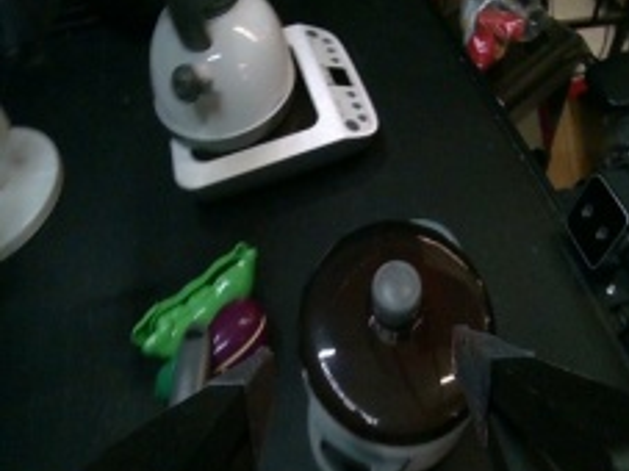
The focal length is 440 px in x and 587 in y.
If I exchange the positions of the lid at <381, 311> and the white kettle at <223, 76>, which way does the lid at <381, 311> travel in this photo, left or right?
left

If a laser pointer held at the green pea pod at <159, 333> put its dot on the lid at <381, 311>, in which direction across the image was it shining, left or right?
right

If you pan a magnifier upward starting at the photo's bottom edge, which of the green pea pod at <159, 333> or the white kettle at <223, 76> does it pass over first?
the green pea pod

Towing the white kettle at <223, 76> and the grey knob at <394, 283> away from the lens together, is the white kettle at <223, 76> the trailing one?
no

Counting the green pea pod at <159, 333> and the grey knob at <394, 283>, how many lie further right in the image than the grey knob at <394, 283>: one or none?
none

At a constant speed, which of the white kettle at <223, 76> or the grey knob at <394, 283> would the camera reach sooner if heading straight for it?
the grey knob

